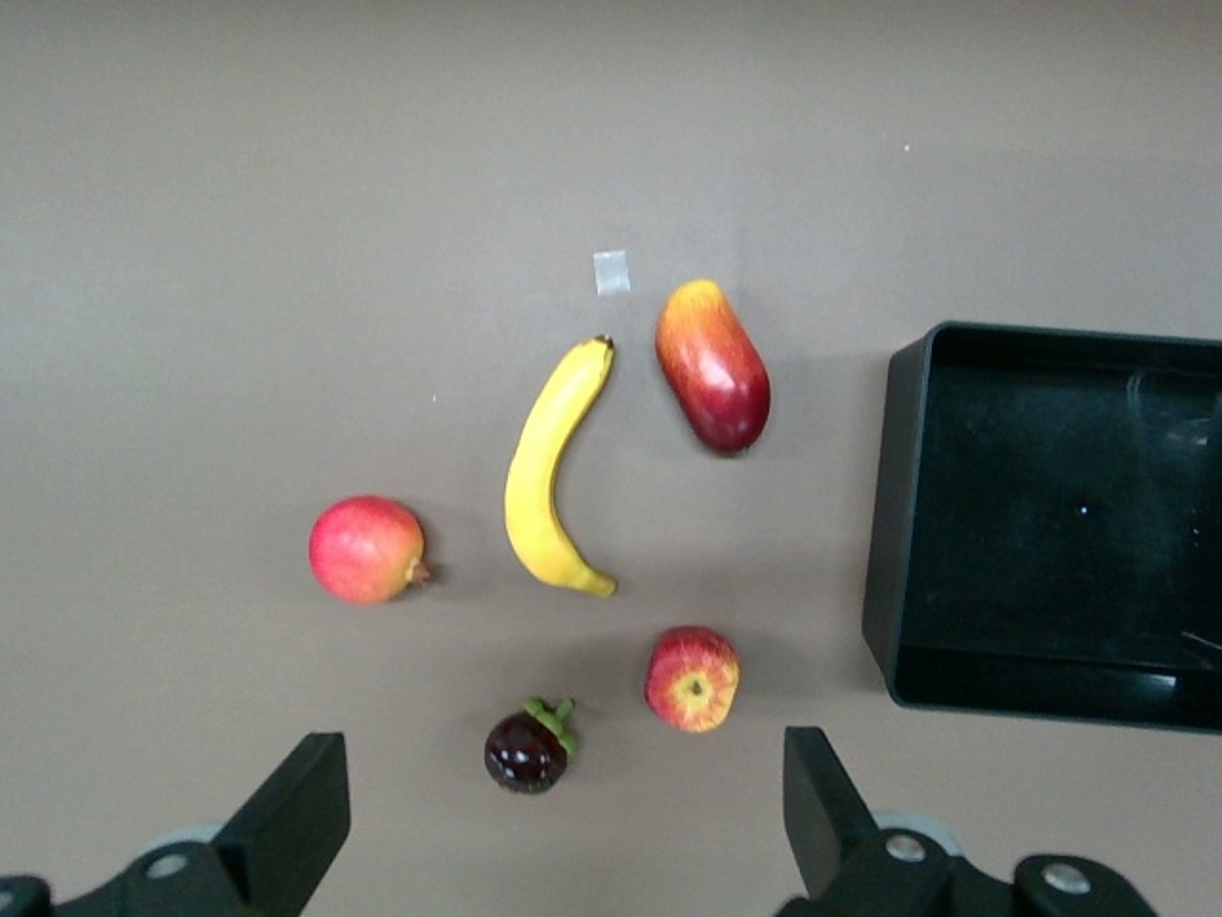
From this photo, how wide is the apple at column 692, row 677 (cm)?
6.1 cm.
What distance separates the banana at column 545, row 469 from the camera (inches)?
20.6 in.
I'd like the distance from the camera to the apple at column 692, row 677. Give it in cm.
50.4 cm.
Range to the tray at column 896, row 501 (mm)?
485 mm.
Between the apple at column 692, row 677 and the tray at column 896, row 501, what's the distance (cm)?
18.0 cm.
